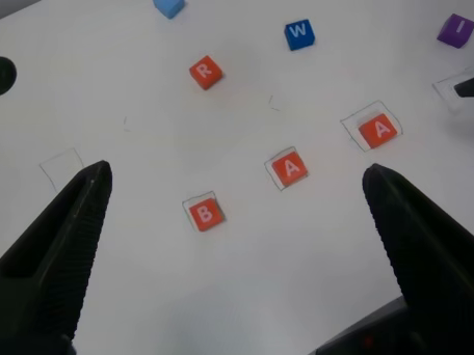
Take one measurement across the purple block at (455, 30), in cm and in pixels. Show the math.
Physical size: about 3.3 cm
Endpoints: (444, 25), (469, 37)
Size in pixels = sqrt((469 - 444)^2 + (37 - 25)^2) = 28 px
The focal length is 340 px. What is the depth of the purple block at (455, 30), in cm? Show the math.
Depth = focal length * physical size / size in pixels = 340 * 3.3 / 28 = 40.1 cm
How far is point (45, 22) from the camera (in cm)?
46.5
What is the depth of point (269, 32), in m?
0.44
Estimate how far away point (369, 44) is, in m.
0.43
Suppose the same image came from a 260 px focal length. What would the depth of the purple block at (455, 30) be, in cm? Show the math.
Depth = focal length * physical size / size in pixels = 260 * 3.3 / 28 = 30.6 cm
